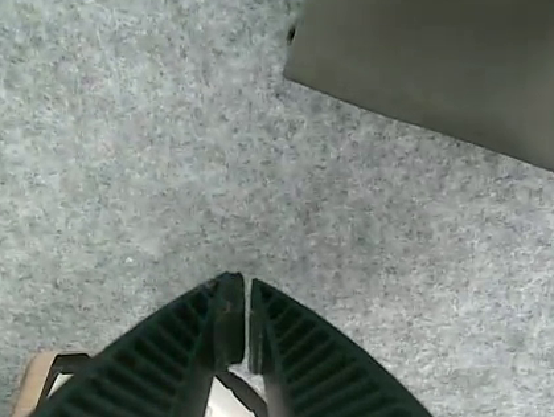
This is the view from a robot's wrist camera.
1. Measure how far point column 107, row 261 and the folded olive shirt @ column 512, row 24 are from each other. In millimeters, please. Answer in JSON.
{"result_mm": 166}
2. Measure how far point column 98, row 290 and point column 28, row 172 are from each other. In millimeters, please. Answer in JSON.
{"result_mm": 55}
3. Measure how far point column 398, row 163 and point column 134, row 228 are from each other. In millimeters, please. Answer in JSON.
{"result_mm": 102}
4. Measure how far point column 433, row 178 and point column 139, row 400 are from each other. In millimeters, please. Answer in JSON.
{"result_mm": 147}
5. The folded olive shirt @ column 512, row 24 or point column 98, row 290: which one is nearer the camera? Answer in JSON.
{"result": "folded olive shirt @ column 512, row 24"}
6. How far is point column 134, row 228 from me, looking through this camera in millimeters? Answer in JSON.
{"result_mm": 228}
